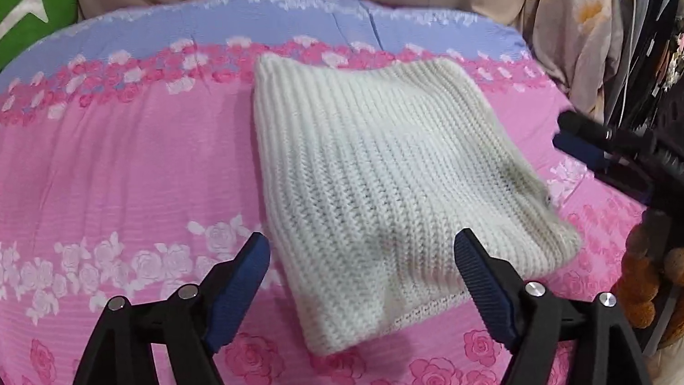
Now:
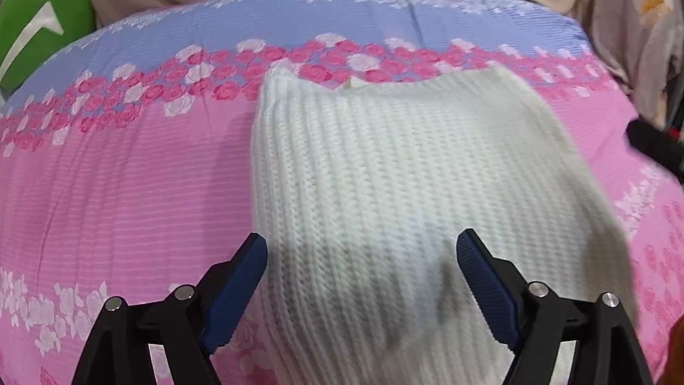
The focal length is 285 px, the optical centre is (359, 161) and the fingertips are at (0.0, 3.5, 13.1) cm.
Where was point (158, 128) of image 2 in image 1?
[163, 103]
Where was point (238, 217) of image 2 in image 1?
[241, 180]
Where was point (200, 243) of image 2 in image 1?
[205, 201]
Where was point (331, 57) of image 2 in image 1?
[307, 54]
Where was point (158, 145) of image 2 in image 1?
[164, 117]
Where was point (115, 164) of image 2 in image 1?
[121, 133]
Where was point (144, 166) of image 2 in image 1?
[151, 134]
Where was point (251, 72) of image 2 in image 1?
[243, 62]
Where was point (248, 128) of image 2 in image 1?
[248, 104]
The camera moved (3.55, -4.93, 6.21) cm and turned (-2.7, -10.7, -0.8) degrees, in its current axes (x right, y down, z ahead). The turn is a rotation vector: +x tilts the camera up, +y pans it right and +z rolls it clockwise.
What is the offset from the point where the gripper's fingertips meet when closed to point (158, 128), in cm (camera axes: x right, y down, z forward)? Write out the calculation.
Match in image 1: (163, 103)
Lens distortion: large, but it has little effect on this depth
Without the rotation = (163, 103) rotated by (2.7, 10.7, 0.8) degrees = (233, 93)
Disparity in x = 233 − 158 = 75 px
Pixels from centre = 233 − 359 = -126 px
Depth = (focal length × move right − pixels from centre × move ahead) / disparity = (285 × 3.55 − (-126) × 6.21) / 75 = (1011.75 − (-782.46)) / 75 = 1794.21 / 75 = 23.9 cm
Right of the camera ≈ -20.6 cm
Down from the camera ≈ -3.4 cm
Offset = (right, down, depth) − fingertips = (-20.6, -3.4, 23.9) − (0.0, 3.5, 13.1) = (-20.6, -6.9, 10.8) cm
Between the fingers? no
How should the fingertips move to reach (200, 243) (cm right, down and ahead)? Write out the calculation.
Match in image 1: (205, 201)
Lens distortion: too large to triangulate
Depth ≈ 18.1 cm
Right of the camera ≈ -11.7 cm
Down from the camera ≈ 6.1 cm
Offset = (right, down, depth) − fingertips = (-11.7, 6.1, 18.1) − (0.0, 3.5, 13.1) = (-11.7, 2.6, 5.0) cm
Between the fingers? no
